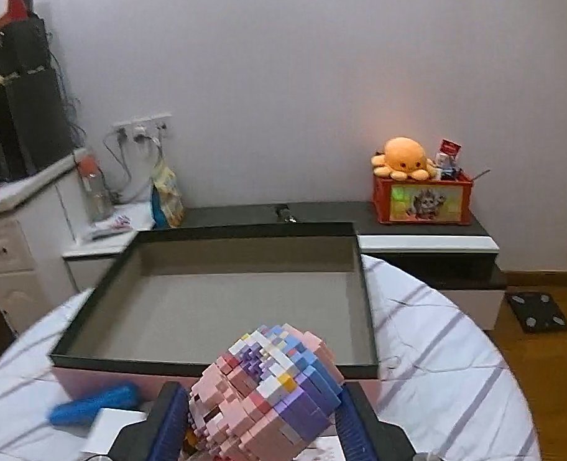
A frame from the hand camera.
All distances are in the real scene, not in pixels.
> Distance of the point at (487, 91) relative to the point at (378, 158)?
0.5 m
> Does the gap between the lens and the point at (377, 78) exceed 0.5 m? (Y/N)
Y
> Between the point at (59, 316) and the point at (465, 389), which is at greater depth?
the point at (59, 316)
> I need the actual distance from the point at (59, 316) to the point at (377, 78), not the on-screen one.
1.2 m
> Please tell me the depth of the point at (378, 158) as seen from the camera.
1.3 m
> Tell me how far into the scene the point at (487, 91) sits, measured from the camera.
1.2 m
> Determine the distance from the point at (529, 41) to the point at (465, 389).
1.4 m
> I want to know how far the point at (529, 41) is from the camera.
1.1 m
